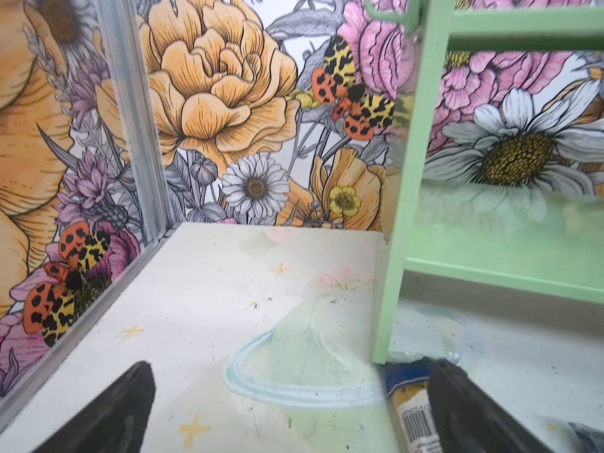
### What's the length of the vector from pixel (278, 154) to pixel (253, 393) in inches? Format: JSON
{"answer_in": 14.1}

### Let me know the depth of pixel (253, 393). Measure in inches. Format: JSON
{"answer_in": 10.2}

### How much farther from the viewer is pixel (278, 154) than pixel (275, 404) in inches? Format: JSON
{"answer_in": 9.8}

### For this image, determine the depth of pixel (163, 86). Measure in inches. Format: JSON
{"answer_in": 18.1}

### Relative to the camera, is pixel (335, 425) nearer than pixel (602, 189)? Format: JSON
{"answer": true}

